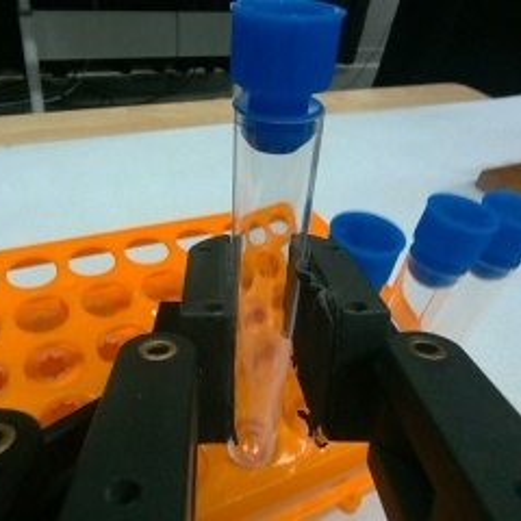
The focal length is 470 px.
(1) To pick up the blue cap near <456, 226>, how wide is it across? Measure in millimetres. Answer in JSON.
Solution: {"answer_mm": 15}
